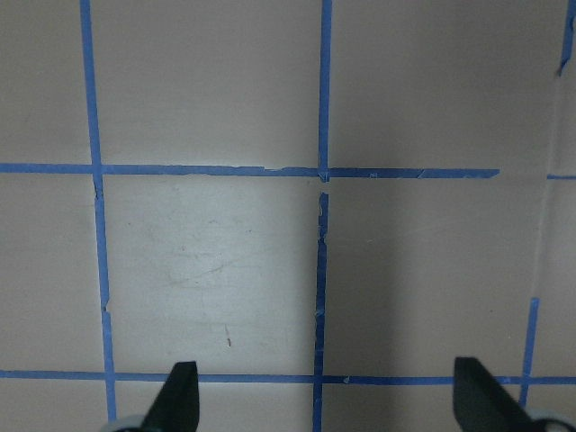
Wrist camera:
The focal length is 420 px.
sensor-to-surface at 39,112 distance ... 43.1 cm
range to the surface at 97,93 ... 42.8 cm
the surface at 501,382 distance from viewpoint ... 49.0 cm
the surface at 441,172 depth from viewpoint ... 44.4 cm
estimated depth of the surface at 437,247 ... 45.9 cm
